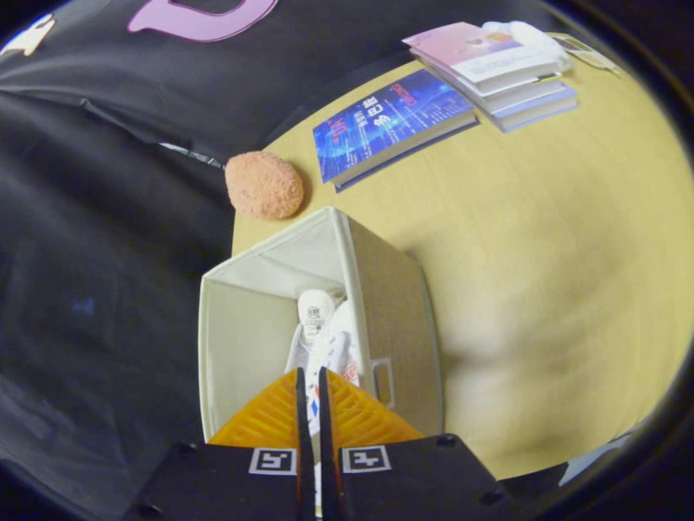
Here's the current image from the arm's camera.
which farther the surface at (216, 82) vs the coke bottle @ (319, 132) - not found
open storage box pixel - (392, 310)
